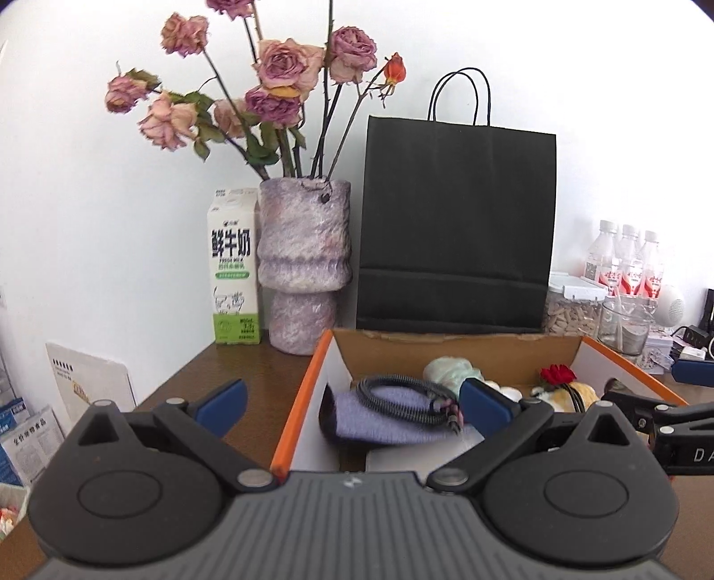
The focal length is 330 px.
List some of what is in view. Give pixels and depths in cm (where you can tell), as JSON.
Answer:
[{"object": "orange-edged cardboard box", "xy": [304, 393], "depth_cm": 23.2}, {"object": "milk carton", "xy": [232, 268], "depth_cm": 45.8}, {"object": "pale green ball", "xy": [451, 370], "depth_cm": 31.7}, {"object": "lilac knitted cloth", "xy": [379, 422], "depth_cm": 22.5}, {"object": "coiled black braided cable", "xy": [393, 395]}, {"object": "black paper bag", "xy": [455, 223], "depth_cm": 39.4}]

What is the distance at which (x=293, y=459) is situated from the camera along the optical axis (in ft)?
0.57

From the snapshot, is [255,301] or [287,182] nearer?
[287,182]

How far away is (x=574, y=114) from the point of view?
415 millimetres

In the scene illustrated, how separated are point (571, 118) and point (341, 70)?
408 mm

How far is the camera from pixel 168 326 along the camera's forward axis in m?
0.61

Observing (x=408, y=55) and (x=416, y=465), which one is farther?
(x=408, y=55)

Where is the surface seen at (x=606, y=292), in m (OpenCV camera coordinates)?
(0.361, -0.009, 0.377)

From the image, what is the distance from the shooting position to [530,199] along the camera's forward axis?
364mm

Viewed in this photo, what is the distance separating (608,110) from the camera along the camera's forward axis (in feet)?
1.30

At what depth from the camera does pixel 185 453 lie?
70 millimetres

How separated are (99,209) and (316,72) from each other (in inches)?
23.46

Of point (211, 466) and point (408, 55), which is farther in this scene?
point (408, 55)

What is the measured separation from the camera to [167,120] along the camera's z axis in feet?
0.94

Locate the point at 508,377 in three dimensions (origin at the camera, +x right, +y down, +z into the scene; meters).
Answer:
(0.189, 0.096, 0.368)

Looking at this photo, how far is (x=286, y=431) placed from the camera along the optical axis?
18.7cm

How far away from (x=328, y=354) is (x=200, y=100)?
1.195 feet

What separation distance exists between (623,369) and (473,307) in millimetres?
212
